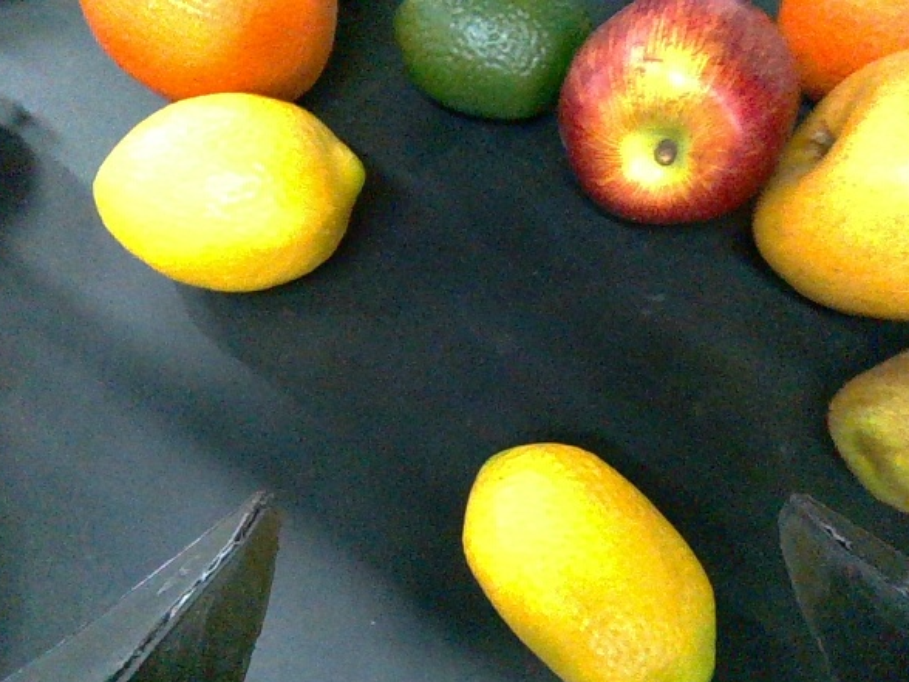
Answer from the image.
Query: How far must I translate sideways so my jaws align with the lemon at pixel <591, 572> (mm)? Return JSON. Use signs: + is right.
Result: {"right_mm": 21}
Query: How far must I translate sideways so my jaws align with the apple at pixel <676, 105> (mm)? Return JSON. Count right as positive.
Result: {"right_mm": 55}
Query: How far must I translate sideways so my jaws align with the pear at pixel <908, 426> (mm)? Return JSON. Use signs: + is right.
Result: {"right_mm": 120}
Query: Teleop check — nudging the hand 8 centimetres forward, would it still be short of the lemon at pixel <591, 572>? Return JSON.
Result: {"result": false}
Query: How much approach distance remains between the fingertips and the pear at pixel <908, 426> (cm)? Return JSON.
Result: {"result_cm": 7.4}
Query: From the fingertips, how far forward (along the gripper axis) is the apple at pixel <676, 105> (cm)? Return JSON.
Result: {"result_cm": 13.5}
